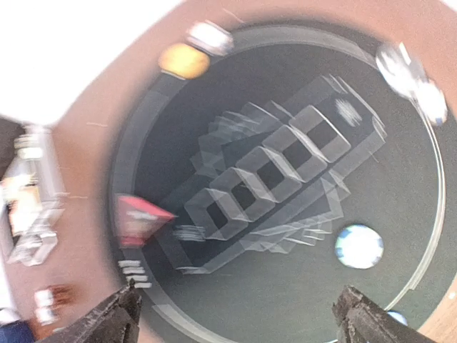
Grasp planning: width of the red triangle marker, in centimetres? Return JSON. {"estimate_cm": 6}
Which is closer to where the photo was taken from, the orange button disc or the white-and-blue chip? Return JSON. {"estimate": "white-and-blue chip"}
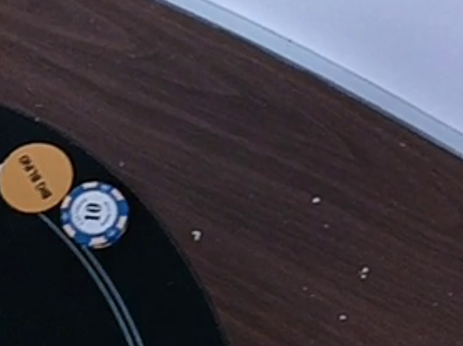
Grasp planning: width of the blue-white chip, in centimetres? Return JSON. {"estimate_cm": 4}
